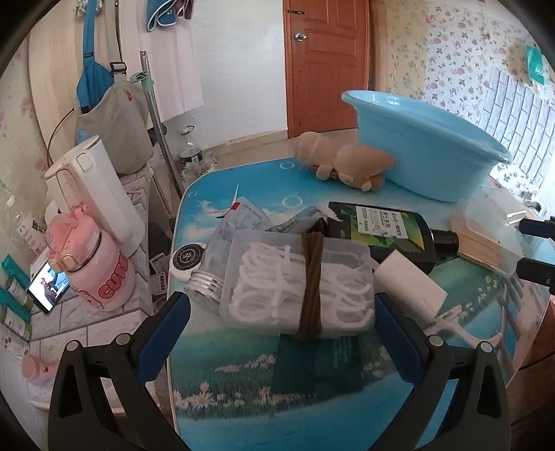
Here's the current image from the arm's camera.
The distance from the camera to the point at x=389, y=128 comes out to 0.16 metres.
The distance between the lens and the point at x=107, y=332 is 0.21 metres.
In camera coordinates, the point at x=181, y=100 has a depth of 0.64 metres.
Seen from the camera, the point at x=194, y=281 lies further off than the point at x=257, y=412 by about 0.03 metres.
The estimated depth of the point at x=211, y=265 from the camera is 0.12 metres.
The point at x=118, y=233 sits 0.24 metres from the camera.
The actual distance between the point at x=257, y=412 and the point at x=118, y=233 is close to 0.28 metres.
